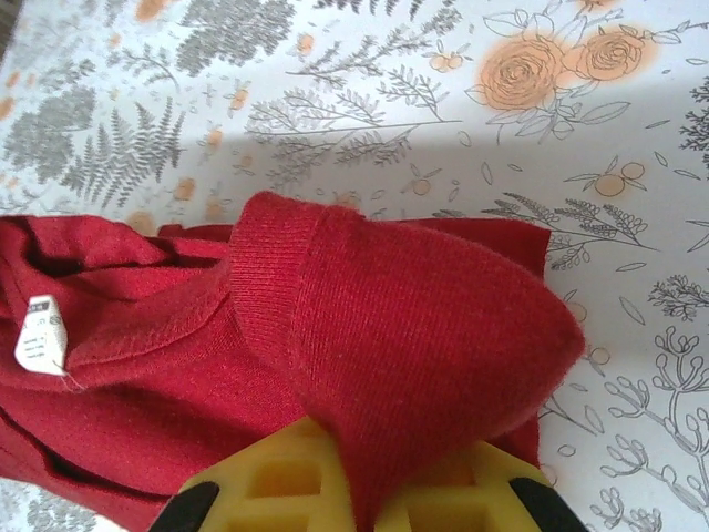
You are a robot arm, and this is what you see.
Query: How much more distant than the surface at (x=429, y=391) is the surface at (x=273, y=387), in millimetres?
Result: around 79 millimetres
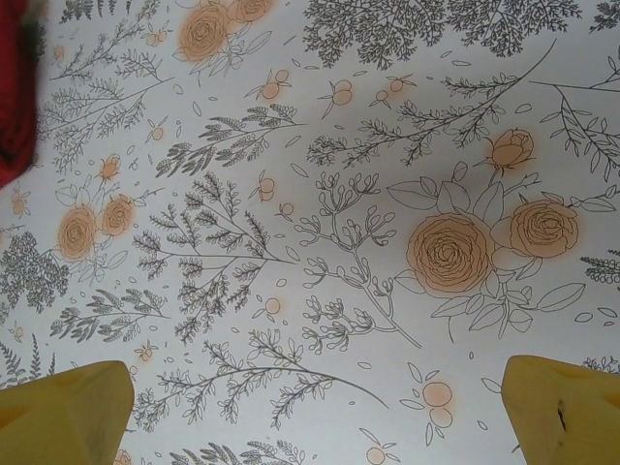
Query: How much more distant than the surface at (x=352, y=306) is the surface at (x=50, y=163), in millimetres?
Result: around 109 millimetres
